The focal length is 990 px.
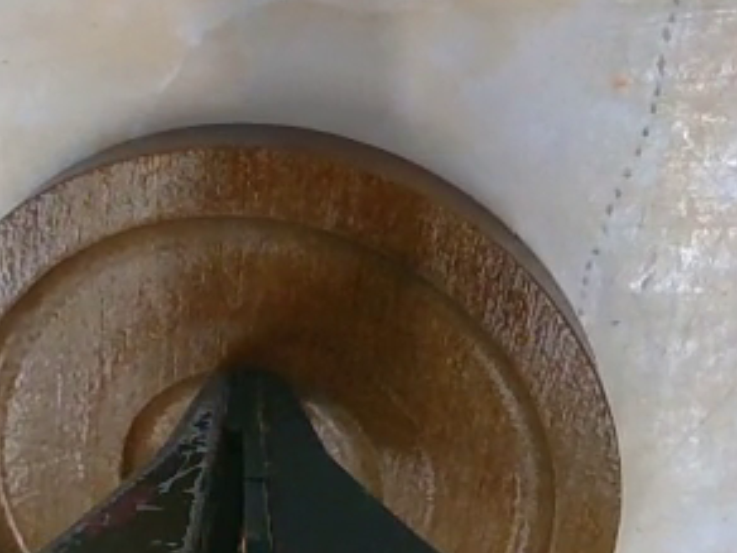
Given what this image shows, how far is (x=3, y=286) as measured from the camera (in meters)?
0.14

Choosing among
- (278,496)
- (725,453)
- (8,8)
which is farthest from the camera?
(725,453)

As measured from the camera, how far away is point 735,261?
143mm

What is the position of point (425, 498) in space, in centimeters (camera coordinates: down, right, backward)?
(3.4, 0.8, -15.6)

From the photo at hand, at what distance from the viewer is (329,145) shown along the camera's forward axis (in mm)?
138

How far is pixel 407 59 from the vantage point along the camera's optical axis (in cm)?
13.5

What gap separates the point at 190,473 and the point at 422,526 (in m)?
0.07

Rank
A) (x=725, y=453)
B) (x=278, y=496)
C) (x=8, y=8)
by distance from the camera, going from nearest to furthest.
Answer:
(x=278, y=496)
(x=8, y=8)
(x=725, y=453)

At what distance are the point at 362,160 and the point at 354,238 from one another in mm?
11

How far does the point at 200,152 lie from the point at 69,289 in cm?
3.0

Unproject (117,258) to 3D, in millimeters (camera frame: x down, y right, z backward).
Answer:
(-3, -37, -142)

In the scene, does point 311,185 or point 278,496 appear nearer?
point 278,496

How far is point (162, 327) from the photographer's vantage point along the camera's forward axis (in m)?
0.15

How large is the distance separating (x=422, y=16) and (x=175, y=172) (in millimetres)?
40

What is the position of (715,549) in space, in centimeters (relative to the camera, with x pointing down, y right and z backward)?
(4.3, 5.4, -16.2)

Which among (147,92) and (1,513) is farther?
(1,513)

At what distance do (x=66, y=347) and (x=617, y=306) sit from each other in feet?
0.27

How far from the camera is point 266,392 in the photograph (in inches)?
4.94

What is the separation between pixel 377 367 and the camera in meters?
0.15

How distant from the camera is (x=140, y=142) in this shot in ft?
0.46

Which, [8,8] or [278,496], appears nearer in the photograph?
[278,496]

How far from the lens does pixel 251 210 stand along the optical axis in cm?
13.9

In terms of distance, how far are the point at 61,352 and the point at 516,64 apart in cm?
7.9
